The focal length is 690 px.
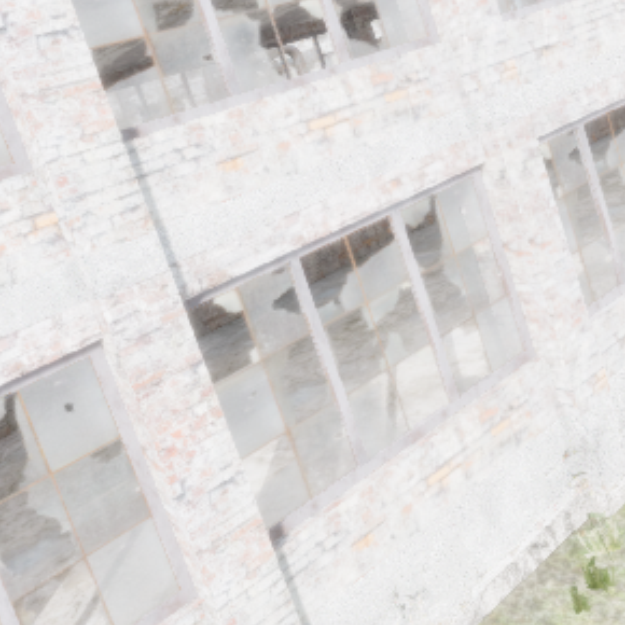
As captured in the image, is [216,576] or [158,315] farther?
[216,576]

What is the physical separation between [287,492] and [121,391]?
3660 mm

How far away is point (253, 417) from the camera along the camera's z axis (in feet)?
35.4

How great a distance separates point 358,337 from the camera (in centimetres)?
1298

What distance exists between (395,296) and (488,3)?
324 inches

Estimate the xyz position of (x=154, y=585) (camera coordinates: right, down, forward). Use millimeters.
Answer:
(-1669, 2778, 7153)

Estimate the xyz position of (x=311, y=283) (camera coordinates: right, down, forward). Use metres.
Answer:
(-0.14, -0.83, 18.69)

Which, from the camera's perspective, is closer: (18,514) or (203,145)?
(203,145)

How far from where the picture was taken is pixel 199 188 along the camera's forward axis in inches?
211

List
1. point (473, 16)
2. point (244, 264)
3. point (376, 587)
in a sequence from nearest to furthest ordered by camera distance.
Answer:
point (244, 264), point (376, 587), point (473, 16)

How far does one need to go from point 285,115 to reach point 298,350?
310 inches

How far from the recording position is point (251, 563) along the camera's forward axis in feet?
17.9

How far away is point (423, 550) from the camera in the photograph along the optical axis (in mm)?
6835

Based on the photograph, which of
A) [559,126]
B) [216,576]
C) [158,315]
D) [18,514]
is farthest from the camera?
[18,514]

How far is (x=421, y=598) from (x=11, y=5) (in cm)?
610

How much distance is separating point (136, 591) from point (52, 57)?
5342 millimetres

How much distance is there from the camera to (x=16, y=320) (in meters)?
4.51

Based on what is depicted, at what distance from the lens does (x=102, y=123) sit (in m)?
4.66

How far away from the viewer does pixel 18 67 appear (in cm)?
429

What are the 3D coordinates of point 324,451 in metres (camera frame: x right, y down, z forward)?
(0.08, 1.71, 8.94)

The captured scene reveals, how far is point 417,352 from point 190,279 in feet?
21.5

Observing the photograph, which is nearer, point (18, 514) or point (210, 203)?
point (210, 203)

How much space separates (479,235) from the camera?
25.9 feet
